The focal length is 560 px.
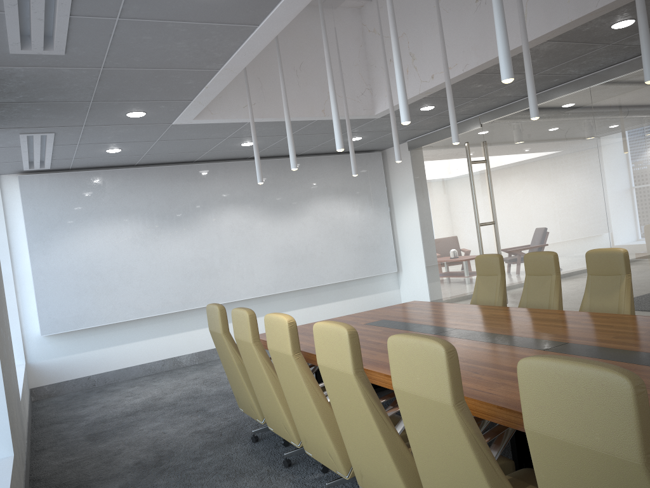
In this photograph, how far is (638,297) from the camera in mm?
7099

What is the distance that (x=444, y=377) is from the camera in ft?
7.55

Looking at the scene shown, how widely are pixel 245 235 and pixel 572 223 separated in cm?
539

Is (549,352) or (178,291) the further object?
(178,291)

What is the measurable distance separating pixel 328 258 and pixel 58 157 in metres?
5.03

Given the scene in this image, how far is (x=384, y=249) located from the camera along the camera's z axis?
11.5m

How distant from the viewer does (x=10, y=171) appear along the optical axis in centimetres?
848

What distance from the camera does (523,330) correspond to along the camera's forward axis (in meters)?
4.69

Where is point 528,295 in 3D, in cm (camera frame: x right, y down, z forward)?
(228, 57, 630)

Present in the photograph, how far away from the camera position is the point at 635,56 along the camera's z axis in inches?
262

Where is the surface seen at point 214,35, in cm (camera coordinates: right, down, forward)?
(-83, -157, 423)

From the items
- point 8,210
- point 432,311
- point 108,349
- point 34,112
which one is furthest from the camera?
point 108,349

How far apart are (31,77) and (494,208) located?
271 inches

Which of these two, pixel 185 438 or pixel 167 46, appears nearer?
pixel 167 46

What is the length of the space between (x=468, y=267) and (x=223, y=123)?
5.01m

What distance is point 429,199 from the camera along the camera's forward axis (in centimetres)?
1054

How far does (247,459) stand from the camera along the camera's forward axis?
200 inches

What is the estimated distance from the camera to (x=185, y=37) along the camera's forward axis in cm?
420

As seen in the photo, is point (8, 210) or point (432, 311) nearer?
point (432, 311)

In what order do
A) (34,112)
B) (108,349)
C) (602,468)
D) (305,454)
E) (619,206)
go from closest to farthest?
(602,468), (305,454), (34,112), (619,206), (108,349)

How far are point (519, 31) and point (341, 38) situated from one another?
2881mm

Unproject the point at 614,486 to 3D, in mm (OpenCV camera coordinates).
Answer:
(866, 723, 1682)

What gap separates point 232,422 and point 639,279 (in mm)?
5270
